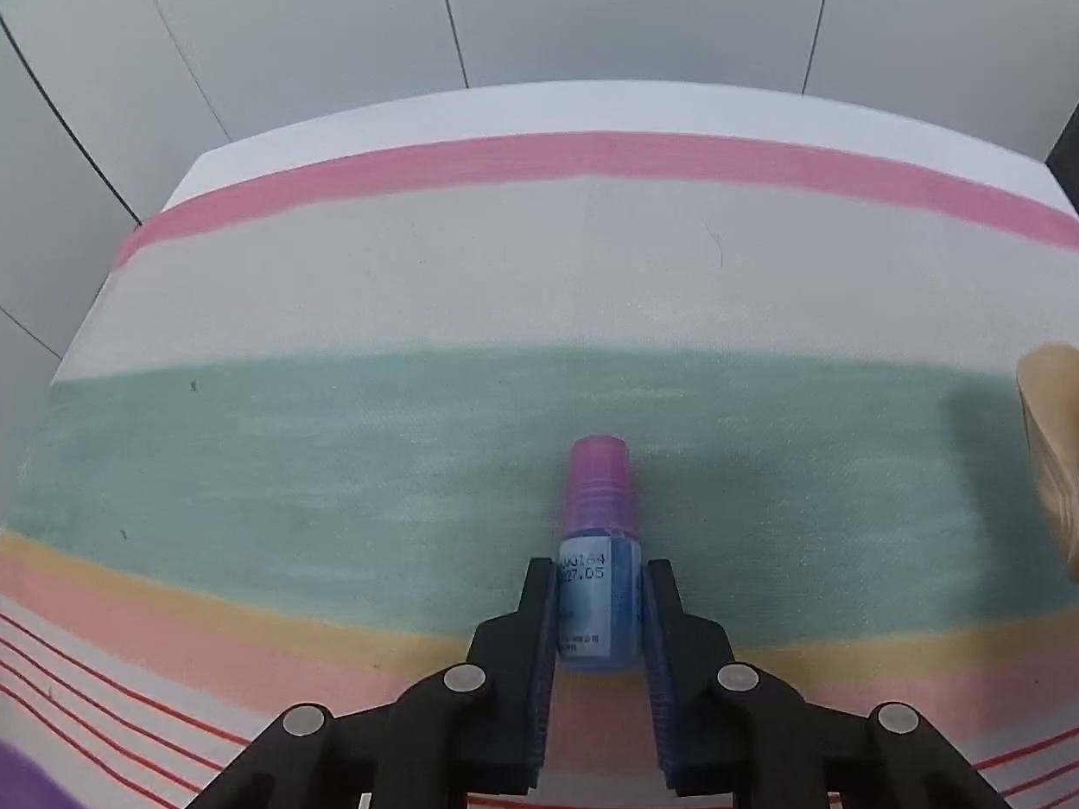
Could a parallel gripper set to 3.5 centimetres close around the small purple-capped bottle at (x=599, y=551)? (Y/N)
Y

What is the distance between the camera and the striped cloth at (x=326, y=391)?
about 15.3 centimetres

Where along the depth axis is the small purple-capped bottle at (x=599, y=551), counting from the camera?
about 11.0 centimetres

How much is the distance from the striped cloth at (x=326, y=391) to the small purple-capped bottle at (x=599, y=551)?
about 10.4 centimetres

